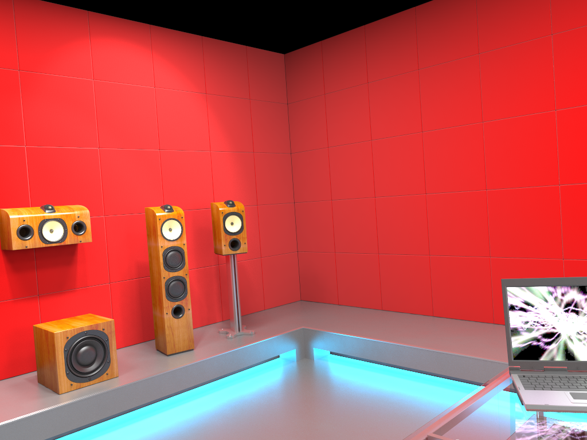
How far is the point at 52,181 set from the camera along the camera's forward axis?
3493mm

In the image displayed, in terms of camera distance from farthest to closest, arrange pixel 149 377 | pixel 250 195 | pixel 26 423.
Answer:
pixel 250 195
pixel 149 377
pixel 26 423

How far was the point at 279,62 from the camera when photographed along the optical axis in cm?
506

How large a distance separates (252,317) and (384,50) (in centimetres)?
259

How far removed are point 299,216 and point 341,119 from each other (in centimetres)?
107

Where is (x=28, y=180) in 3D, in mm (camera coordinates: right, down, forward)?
(-1763, -265, 3388)

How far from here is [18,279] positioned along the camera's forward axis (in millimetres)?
3327

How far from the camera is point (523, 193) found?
3574 mm

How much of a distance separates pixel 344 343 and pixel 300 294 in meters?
1.46

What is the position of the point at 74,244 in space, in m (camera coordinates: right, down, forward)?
(-1.54, 0.17, 3.59)

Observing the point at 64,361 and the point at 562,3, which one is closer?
the point at 64,361

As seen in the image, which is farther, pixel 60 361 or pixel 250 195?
pixel 250 195

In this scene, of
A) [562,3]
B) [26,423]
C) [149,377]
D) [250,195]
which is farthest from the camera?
[250,195]

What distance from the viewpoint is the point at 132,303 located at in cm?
389

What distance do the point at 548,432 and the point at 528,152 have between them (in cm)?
275

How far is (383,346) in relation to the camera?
139 inches

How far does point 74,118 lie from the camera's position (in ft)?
11.8

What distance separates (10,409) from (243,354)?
148cm

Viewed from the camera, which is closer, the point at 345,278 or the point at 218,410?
the point at 218,410

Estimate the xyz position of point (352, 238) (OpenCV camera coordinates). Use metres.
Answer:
(0.54, 0.17, 4.67)

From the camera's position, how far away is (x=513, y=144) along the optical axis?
3.60 metres

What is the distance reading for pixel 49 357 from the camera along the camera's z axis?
2.98 m

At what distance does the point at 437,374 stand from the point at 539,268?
40.3 inches
